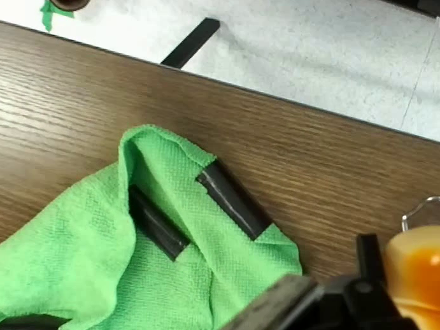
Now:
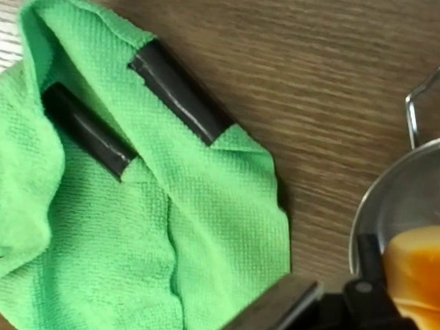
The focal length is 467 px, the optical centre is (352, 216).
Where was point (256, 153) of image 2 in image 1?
[287, 245]
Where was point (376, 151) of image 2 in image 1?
hidden
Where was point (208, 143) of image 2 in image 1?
[253, 238]
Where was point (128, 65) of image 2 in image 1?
[195, 179]
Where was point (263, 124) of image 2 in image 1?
[292, 223]
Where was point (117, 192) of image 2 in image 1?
[170, 268]
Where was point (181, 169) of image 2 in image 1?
[226, 255]
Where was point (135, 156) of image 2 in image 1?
[190, 243]
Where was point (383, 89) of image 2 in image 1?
[383, 204]
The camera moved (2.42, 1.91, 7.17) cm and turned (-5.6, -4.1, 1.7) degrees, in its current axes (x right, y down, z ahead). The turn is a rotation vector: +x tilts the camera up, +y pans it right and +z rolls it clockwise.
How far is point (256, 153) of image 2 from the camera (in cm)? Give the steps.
Same point in image 1: (287, 245)
Lens distortion: small
Without the rotation = (287, 245) rotated by (5.6, 4.1, -1.7) degrees = (321, 201)
Parallax in x = 321 - 256 = 65 px
Pixels from centre = 321 - 352 = -31 px
Depth = (focal length * move right - pixels from centre * move ahead) / parallax = (467 * 2.42 - (-31) * 7.17) / 65 = (1130.14 - (-222.27)) / 65 = 1352.41 / 65 = 20.8 cm
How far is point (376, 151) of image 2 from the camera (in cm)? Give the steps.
Same point in image 1: hidden, so can't triangulate
Depth: about 20.6 cm
